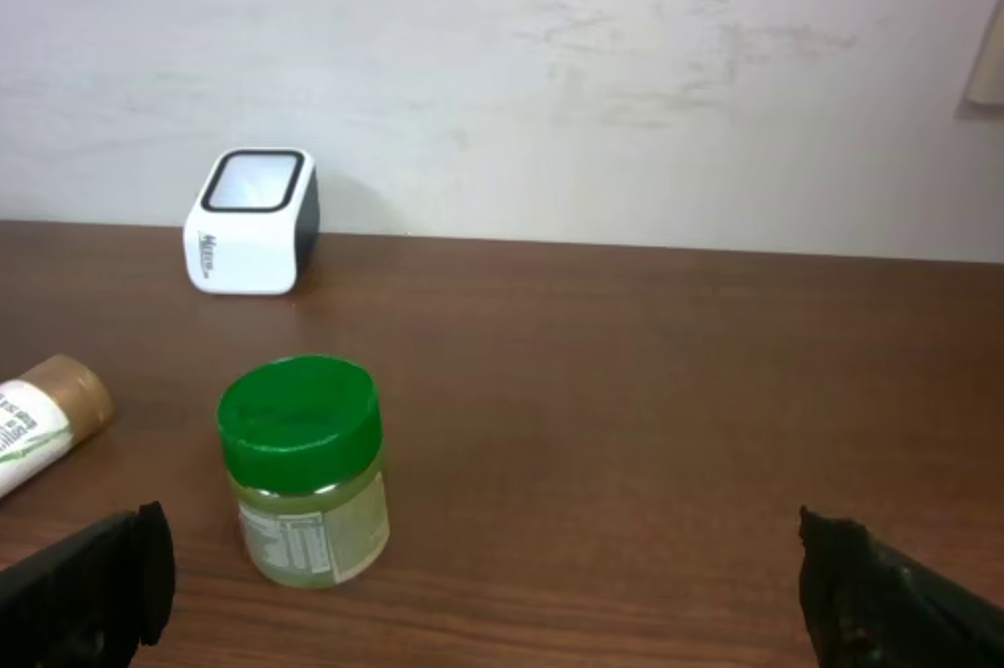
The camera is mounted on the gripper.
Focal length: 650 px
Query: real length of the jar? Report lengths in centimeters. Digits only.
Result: 10.1
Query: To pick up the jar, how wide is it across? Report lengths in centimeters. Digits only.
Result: 6.0
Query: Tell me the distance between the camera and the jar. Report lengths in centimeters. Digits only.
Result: 25.5
